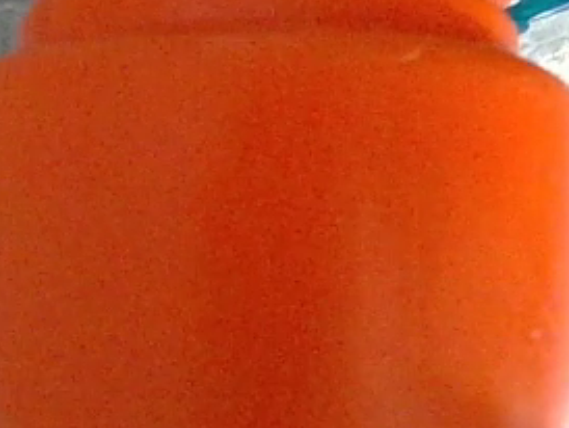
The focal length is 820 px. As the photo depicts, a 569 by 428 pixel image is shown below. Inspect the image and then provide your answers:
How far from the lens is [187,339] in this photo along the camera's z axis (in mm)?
52

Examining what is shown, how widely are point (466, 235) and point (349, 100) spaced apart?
0.012 m

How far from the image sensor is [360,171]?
5.3cm

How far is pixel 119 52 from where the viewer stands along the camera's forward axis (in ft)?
0.174

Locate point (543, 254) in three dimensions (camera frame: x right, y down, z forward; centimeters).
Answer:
(1.9, 0.3, 6.1)

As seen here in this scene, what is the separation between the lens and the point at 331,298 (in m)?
0.053

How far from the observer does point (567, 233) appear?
0.211ft

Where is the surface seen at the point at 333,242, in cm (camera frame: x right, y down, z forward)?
(0.3, 0.2, 5.3)

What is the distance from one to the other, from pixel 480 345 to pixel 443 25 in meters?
0.023

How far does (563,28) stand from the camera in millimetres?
128

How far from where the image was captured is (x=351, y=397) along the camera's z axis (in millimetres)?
53

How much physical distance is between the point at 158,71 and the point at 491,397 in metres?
0.031

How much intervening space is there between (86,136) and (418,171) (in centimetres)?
2.2

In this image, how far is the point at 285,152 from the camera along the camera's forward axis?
2.06 inches

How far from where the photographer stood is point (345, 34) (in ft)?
0.178

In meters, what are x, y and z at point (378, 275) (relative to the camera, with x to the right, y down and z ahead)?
(0.006, 0.004, 0.053)
